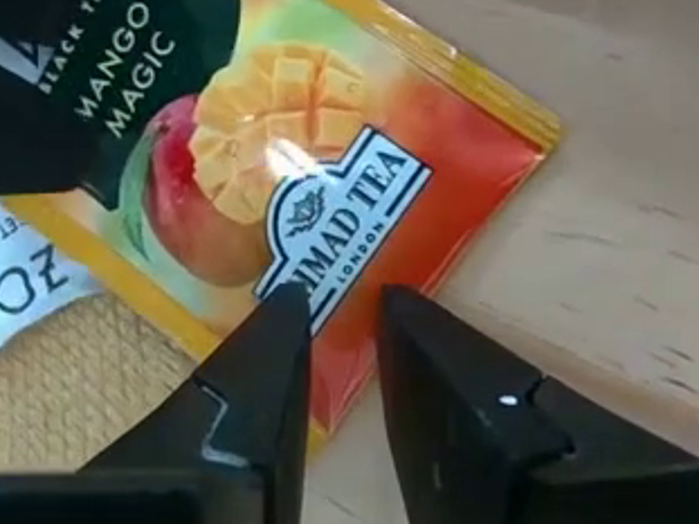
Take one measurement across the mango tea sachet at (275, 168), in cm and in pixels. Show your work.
Real size ≈ 7.5 cm
Opposite edges: (65, 32), (442, 277)
Size in pixels = sqrt((442 - 65)^2 + (277 - 32)^2) = 450 px
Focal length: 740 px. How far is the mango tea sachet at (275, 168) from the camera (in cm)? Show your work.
Depth = focal length * real size / size in pixels = 740 * 7.5 / 450 = 12.3 cm
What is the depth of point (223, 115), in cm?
11.7
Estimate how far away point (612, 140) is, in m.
0.101
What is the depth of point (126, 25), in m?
0.122
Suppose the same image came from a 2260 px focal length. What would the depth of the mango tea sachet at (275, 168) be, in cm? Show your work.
Depth = focal length * real size / size in pixels = 2260 * 7.5 / 450 = 37.7 cm
